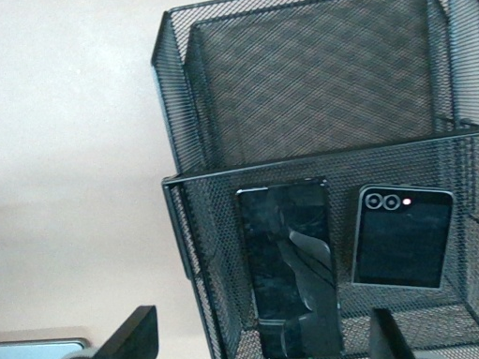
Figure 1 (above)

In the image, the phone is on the right.
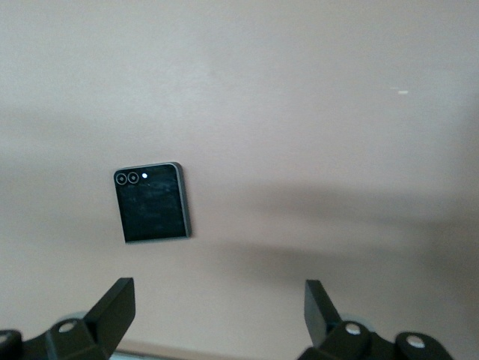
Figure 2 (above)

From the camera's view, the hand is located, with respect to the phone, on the right.
